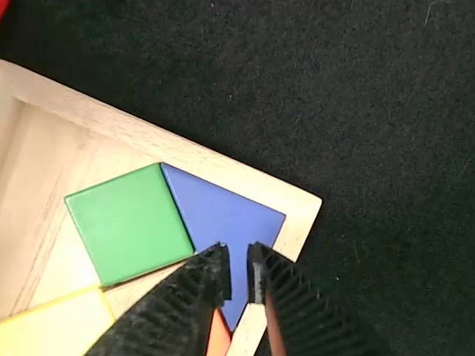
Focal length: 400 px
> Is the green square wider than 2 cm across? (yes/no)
yes
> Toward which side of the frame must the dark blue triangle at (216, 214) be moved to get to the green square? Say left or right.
left
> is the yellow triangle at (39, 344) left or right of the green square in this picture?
left
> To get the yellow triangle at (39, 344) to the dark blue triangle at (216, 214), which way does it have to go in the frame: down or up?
up
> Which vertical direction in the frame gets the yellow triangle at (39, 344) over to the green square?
up
